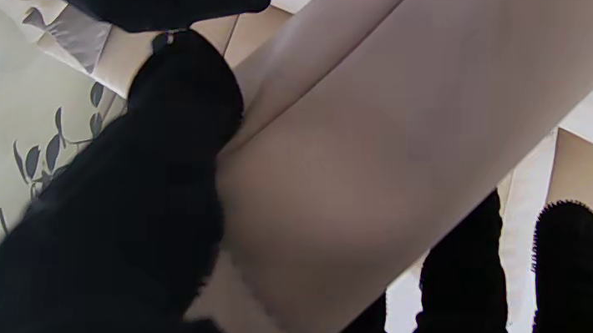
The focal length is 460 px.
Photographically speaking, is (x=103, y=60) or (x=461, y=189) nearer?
(x=461, y=189)

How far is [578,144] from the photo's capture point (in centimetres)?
43.4

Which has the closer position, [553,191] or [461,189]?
[461,189]

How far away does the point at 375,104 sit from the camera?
0.100m

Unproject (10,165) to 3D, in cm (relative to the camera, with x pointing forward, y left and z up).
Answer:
(73.4, 41.6, 0.5)

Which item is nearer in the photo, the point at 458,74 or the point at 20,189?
the point at 458,74

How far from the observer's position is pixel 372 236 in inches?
4.00

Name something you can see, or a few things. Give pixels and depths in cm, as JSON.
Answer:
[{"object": "pouch", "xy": [421, 80], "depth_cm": 10.0}]

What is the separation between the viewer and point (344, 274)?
0.102 metres

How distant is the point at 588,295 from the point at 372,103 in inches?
3.04

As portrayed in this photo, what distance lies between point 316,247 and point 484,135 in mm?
46

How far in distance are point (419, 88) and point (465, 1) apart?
23mm

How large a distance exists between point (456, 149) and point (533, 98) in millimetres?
23

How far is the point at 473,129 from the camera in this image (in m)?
0.101

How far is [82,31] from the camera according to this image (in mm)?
758

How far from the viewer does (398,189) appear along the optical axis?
101 mm

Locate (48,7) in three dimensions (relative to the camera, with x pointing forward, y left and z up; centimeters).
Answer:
(81.3, 41.8, 27.4)

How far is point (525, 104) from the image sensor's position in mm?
101
